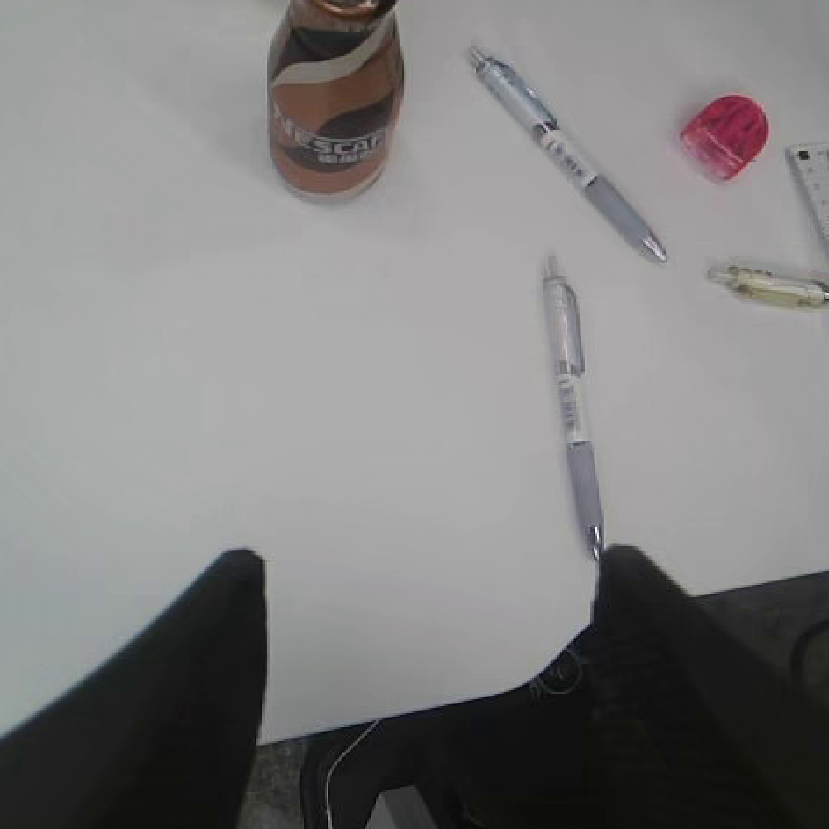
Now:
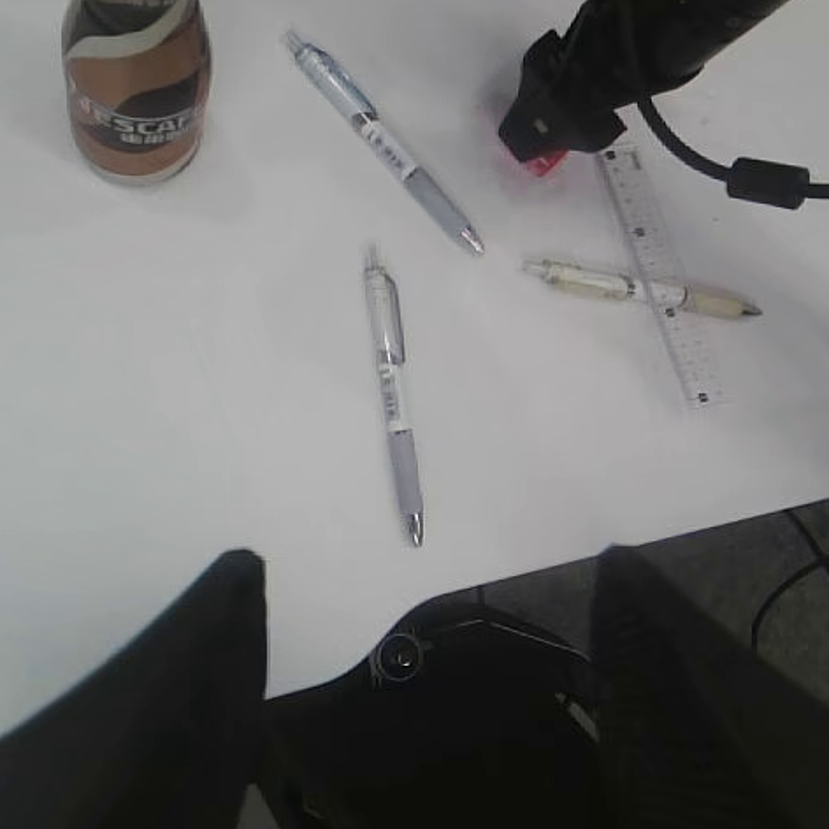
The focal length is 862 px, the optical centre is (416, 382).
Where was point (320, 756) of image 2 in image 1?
[479, 764]
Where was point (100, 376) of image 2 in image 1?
[294, 384]
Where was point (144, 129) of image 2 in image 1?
[341, 149]
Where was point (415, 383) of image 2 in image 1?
[595, 394]
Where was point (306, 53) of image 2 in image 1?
[488, 67]
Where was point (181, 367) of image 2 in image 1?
[367, 377]
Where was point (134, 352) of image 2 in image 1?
[324, 361]
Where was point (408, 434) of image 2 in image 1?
[587, 446]
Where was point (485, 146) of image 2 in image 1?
[669, 153]
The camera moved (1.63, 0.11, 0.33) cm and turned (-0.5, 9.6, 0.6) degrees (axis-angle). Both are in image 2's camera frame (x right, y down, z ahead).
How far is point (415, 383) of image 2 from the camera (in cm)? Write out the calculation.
Match in image 1: (595, 394)
Lens distortion: small
With the camera's turn undone = (595, 394) rotated by (0.5, -9.6, -0.6) degrees = (448, 385)
Disparity in x = 448 - 415 = 33 px
Pixels from centre = 448 - 416 = 32 px
Depth = (focal length · move right - pixels from centre · move ahead) / disparity = (862 · 1.63 - 32 · 0.33) / 33 = (1405.06 - 10.56) / 33 = 1394.5 / 33 = 42.3 cm
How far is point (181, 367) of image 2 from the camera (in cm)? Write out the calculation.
Match in image 1: (367, 377)
Lens distortion: small
With the camera's turn undone = (367, 377) rotated by (0.5, -9.6, -0.6) degrees = (219, 371)
Disparity in x = 219 - 181 = 38 px
Pixels from centre = 219 - 416 = -197 px
Depth = (focal length · move right - pixels from centre · move ahead) / disparity = (862 · 1.63 - (-197) · 0.33) / 38 = (1405.06 - (-65.01)) / 38 = 1470.07 / 38 = 38.7 cm
